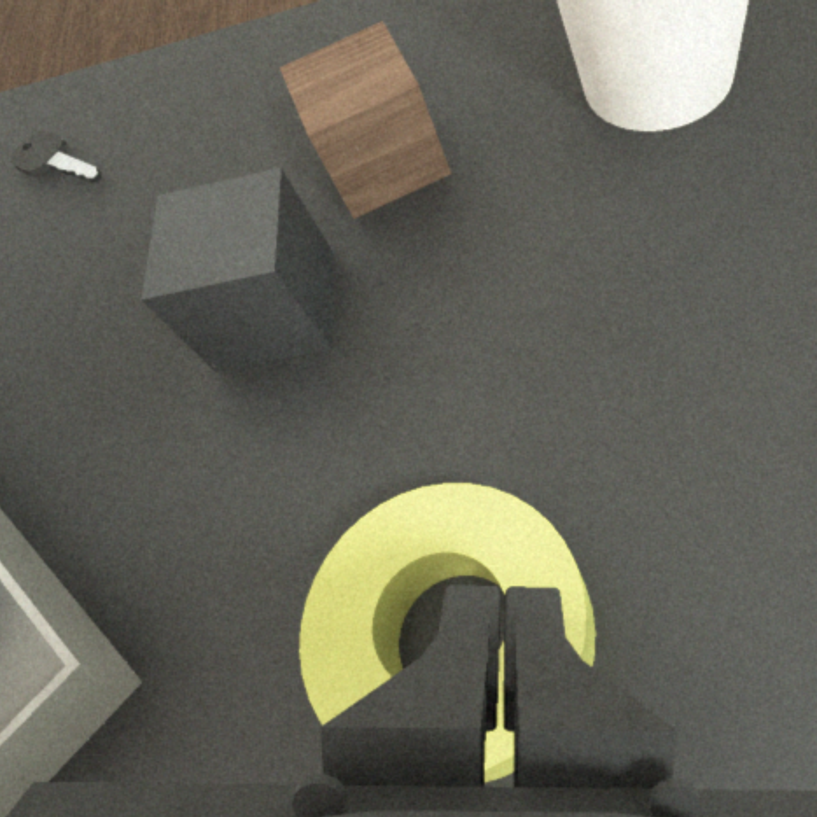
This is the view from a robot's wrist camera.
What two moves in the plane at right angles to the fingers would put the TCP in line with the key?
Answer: Left 0.180 m; up 0.077 m
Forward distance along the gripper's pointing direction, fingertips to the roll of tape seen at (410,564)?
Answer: Approximately 0.052 m
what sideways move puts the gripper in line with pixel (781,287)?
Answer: Right 0.079 m
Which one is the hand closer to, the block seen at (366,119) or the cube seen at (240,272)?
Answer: The cube
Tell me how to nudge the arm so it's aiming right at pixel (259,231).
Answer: Left 0.068 m; up 0.055 m
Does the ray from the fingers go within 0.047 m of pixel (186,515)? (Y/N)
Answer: N
